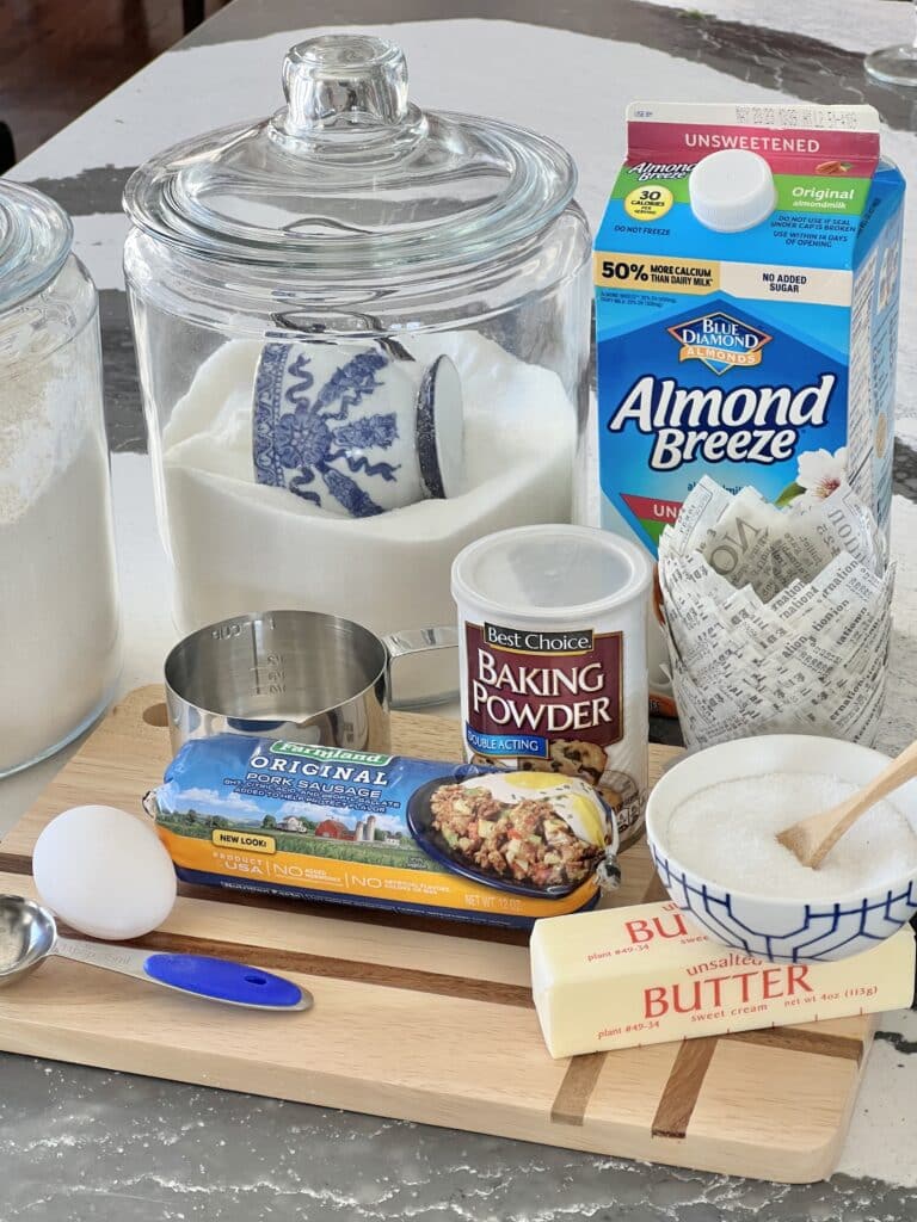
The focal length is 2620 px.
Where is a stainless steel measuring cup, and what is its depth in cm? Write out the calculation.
Pixel: (290, 679)
Edges: (165, 687), (454, 646)
Span in the image = sqrt((454 - 165)^2 + (687 - 646)^2) = 292 px
Physical span ≈ 11.0 cm
Distance = focal length * physical span / span in the image = 2620 * 11.0 / 292 = 98.7 cm
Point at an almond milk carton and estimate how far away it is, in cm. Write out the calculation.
Pixel: (746, 313)
Edges: (672, 709), (775, 107)
Span in the image = sqrt((775 - 672)^2 + (709 - 107)^2) = 611 px
Physical span ≈ 22.3 cm
Distance = focal length * physical span / span in the image = 2620 * 22.3 / 611 = 95.6 cm
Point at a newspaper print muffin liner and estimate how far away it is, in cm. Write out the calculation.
Pixel: (776, 616)
Edges: (750, 489), (801, 730)
Span in the image = sqrt((801 - 750)^2 + (730 - 489)^2) = 246 px
Physical span ≈ 8.7 cm
Distance = focal length * physical span / span in the image = 2620 * 8.7 / 246 = 92.7 cm
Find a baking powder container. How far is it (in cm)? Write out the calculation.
Pixel: (558, 658)
Edges: (523, 528), (623, 844)
Span in the image = sqrt((623 - 523)^2 + (844 - 528)^2) = 331 px
Physical span ≈ 11.6 cm
Distance = focal length * physical span / span in the image = 2620 * 11.6 / 331 = 91.8 cm
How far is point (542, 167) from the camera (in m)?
1.016
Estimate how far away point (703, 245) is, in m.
0.942
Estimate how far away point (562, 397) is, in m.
1.061
